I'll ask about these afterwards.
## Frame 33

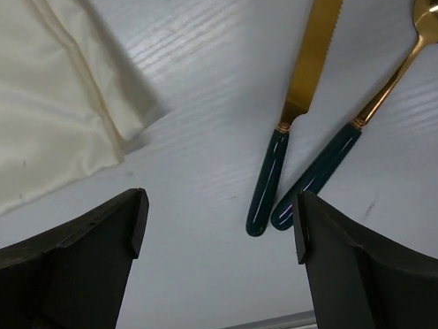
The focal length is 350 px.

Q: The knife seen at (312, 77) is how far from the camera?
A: 0.190 metres
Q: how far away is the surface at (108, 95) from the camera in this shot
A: 0.217 metres
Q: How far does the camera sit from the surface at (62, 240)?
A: 0.092 metres
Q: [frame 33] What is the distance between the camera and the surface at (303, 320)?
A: 0.287 metres
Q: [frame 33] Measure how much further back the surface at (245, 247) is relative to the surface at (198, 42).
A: 0.064 metres
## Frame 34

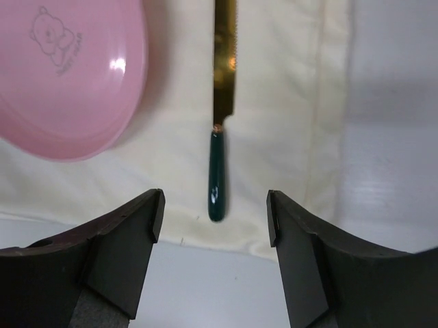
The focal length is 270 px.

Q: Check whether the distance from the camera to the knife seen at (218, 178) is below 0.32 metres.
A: Yes
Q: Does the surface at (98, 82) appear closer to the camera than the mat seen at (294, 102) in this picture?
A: No
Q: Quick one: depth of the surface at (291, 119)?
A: 0.189 metres
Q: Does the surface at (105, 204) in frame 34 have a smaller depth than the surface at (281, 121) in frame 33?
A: No
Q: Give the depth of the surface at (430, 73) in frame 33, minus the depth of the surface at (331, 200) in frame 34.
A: -0.030 metres
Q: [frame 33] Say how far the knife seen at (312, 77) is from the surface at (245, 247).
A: 0.136 metres
